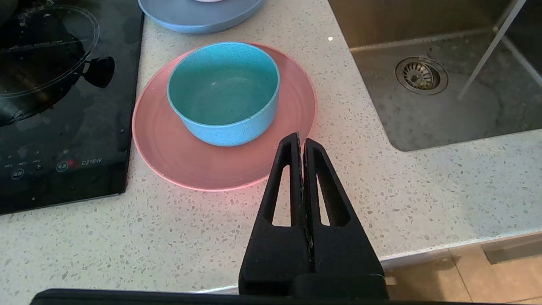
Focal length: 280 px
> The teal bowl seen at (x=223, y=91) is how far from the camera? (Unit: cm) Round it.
34
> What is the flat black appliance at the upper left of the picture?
A cooktop
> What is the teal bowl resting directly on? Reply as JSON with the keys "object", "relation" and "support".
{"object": "teal bowl", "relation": "on", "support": "pink plate"}
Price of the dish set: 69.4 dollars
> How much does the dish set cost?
The dish set costs 69.4 dollars.
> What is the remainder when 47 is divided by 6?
5
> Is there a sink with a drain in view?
Yes, a sink with a round drain is in view.
